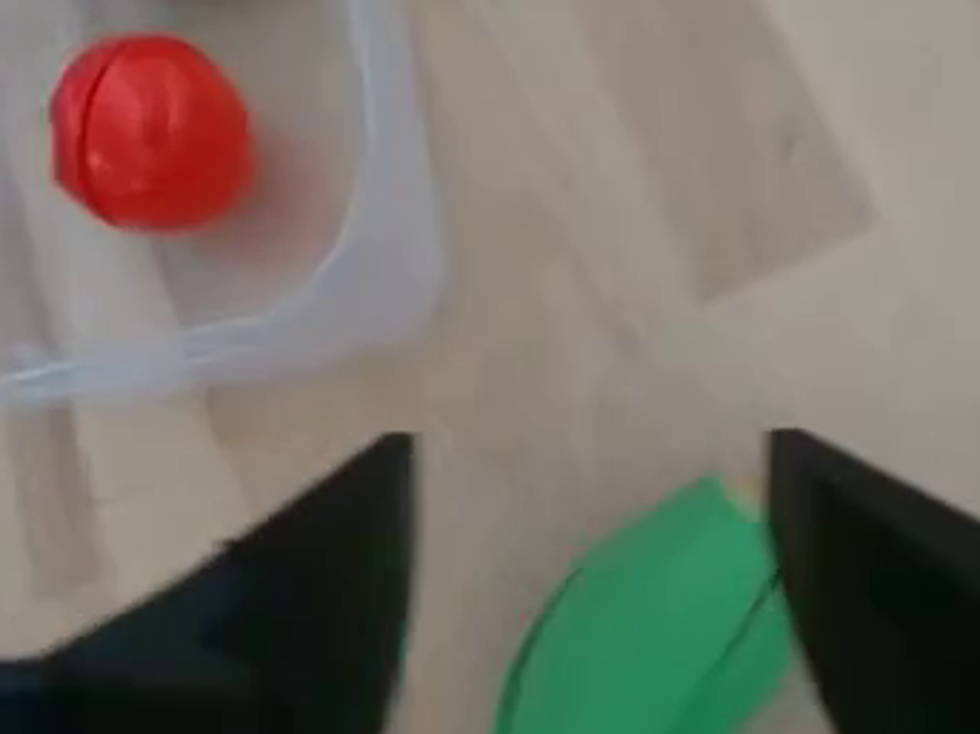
**I need the width of the glossy red tomato at (150, 118).**
Roughly 4.8 cm.

